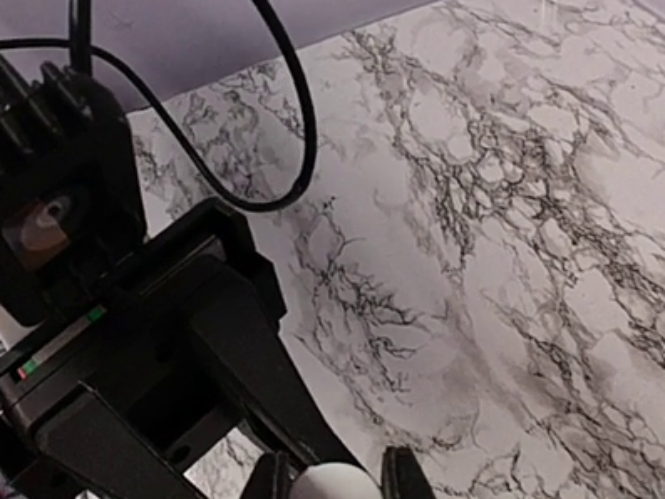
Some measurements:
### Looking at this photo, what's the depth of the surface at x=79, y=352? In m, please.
0.135 meters

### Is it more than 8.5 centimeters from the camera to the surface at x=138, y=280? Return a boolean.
true

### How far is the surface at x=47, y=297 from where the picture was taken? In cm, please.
11.0 centimeters

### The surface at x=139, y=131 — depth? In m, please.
0.635 meters

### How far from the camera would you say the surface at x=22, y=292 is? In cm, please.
10.0 centimeters

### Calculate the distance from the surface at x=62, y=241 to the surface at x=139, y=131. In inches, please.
22.8 inches

